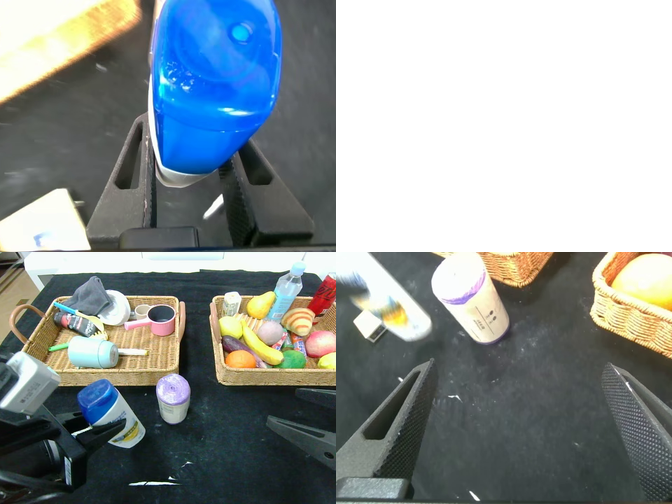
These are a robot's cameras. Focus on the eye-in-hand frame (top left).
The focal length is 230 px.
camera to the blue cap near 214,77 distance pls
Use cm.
Around 5.1 cm.
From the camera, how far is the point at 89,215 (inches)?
About 8.7 in from the camera.
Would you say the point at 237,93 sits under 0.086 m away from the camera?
yes
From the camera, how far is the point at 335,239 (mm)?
I'd estimate 251 mm.
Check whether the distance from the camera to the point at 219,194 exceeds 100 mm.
yes
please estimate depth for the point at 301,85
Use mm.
It's roughly 293 mm from the lens.
